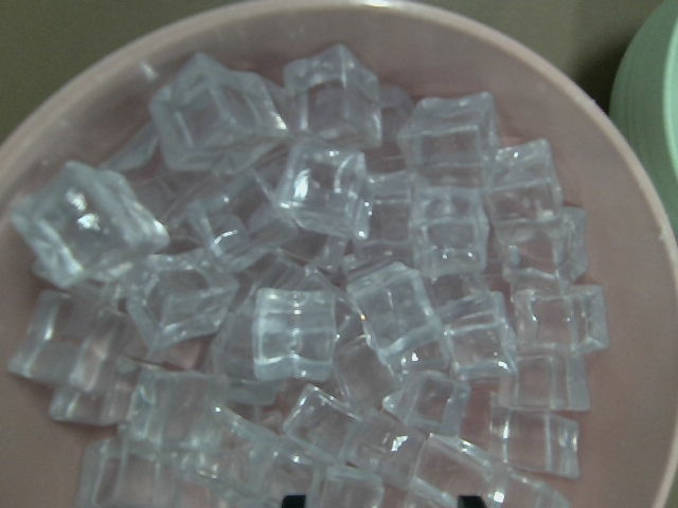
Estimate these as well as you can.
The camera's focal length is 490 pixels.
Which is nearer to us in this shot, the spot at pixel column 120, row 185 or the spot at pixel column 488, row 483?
the spot at pixel column 120, row 185
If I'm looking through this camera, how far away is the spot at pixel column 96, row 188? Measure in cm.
about 11.7 cm
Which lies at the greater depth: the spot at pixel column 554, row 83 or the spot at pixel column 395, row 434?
the spot at pixel column 395, row 434
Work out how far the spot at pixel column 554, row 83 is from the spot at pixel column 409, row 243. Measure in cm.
about 6.0 cm
